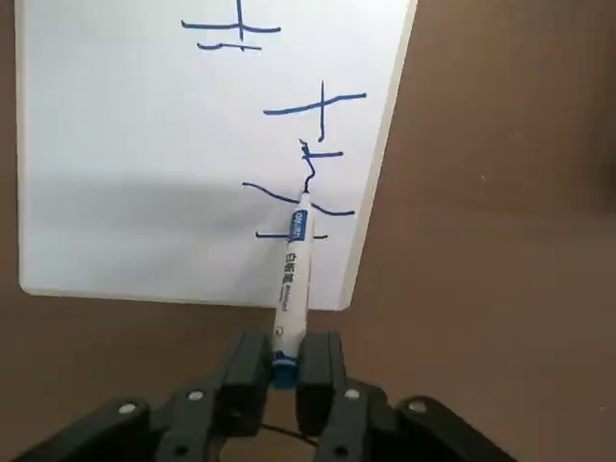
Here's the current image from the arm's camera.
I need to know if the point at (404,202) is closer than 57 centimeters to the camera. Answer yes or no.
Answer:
yes
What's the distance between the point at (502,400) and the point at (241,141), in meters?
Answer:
0.355
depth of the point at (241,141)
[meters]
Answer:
0.237
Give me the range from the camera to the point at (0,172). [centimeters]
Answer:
21.1
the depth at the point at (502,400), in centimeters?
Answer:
37.1
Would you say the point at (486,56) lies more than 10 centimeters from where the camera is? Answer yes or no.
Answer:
yes
